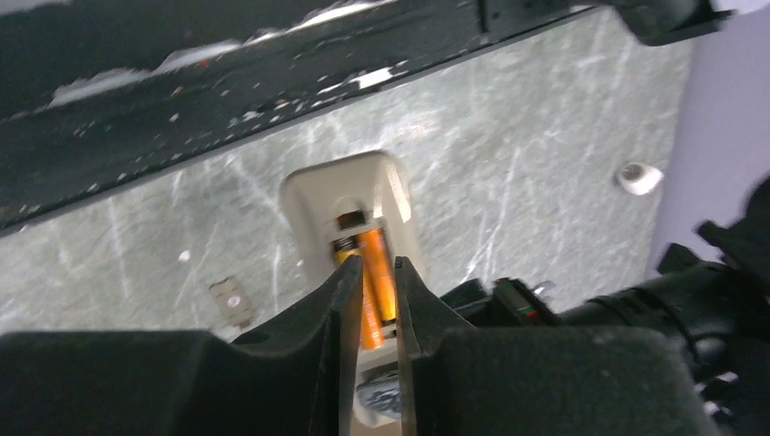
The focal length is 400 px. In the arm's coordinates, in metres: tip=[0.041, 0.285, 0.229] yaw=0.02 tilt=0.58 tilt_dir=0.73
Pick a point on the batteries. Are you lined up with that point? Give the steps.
Batteries: at (379, 256)
Going straight down, the gripper lands at: (366, 252)
Offset right in the picture ≈ 0.004 m
Offset up in the picture ≈ -0.002 m
Picture right, in the arm's axes = (cos(yaw), sin(yaw)) = (cos(0.02), sin(0.02)) = (1.000, 0.020)
Picture up, in the arm's axes = (-sin(yaw), cos(yaw)) = (-0.020, 1.000)
Move = offset right × picture right + offset up × picture up = 0.004 × (1.000, 0.020) + (-0.002) × (-0.020, 1.000) = (0.004, -0.002) m
New position = tip + move = (0.041, 0.285) + (0.004, -0.002) = (0.045, 0.283) m
Distance to move = √(0.004² + (-0.002)²) = 0.004 m
Lined up (within 0.02 m)? 0.004 < 0.02, so yes
